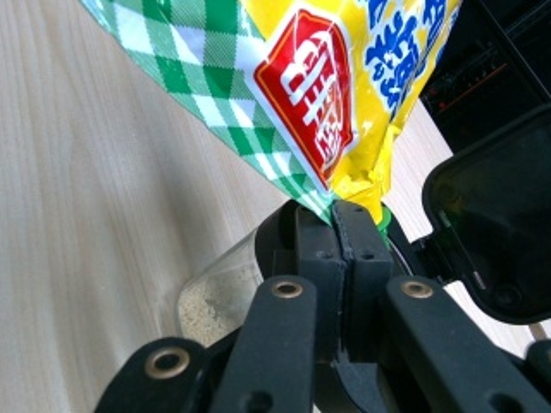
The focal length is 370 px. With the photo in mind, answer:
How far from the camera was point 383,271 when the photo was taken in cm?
7.9

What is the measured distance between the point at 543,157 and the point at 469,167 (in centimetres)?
2.7

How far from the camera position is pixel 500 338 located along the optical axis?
356 mm

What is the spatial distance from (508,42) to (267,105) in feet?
4.11

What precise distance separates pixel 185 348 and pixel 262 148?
0.04 meters

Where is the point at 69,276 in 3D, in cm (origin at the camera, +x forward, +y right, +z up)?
(15.3, -8.2, -2.8)

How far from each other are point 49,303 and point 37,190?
0.05 metres

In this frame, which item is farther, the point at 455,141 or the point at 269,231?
the point at 455,141

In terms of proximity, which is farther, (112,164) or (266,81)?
(112,164)

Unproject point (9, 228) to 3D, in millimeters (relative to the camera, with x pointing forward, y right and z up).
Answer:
(148, -102, -8)

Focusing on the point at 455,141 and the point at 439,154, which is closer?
the point at 439,154

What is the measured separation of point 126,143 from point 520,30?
2.10m

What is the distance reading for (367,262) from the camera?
0.08 metres

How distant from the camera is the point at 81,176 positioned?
177mm

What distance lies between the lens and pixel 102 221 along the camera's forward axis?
0.563 feet

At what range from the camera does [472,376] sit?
0.05 m

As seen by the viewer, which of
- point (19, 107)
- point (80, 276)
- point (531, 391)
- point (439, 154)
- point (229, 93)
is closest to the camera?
point (531, 391)

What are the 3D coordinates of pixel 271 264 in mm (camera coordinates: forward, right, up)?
(95, -1, -15)

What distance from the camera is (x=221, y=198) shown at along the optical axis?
0.730 feet

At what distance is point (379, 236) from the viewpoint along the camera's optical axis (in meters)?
0.09

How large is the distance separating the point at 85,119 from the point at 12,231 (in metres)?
0.07

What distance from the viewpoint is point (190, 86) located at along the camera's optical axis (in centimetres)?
6.5

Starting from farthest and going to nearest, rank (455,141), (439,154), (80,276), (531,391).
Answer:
1. (455,141)
2. (439,154)
3. (80,276)
4. (531,391)
